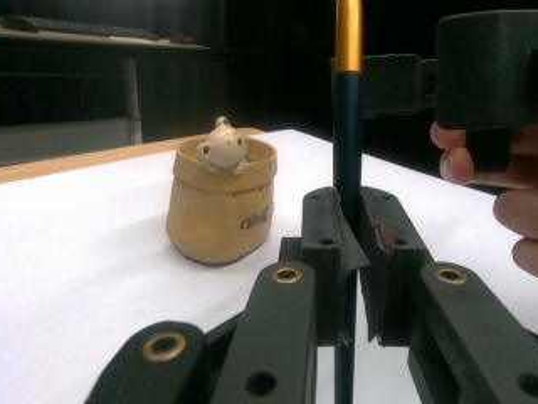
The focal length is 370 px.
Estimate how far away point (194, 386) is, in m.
0.051
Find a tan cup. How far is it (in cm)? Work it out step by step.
Location: (221, 212)
Opposite edges: (172, 195), (272, 203)
Size in the image = √((272 − 172)² + (203 − 195)²) = 100 px
True size ≈ 7.4 cm
Distance from the camera = focal length × true size / size in the image = 370 × 7.4 / 100 = 27.4 cm
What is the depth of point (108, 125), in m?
1.627
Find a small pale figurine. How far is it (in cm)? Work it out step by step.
Location: (222, 147)
Opposite edges: (207, 138), (245, 163)
Size in the image = √((245 − 207)² + (163 − 138)²) = 45 px
True size ≈ 3.0 cm
Distance from the camera = focal length × true size / size in the image = 370 × 3.0 / 45 = 24.7 cm
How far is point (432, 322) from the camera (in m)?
0.063
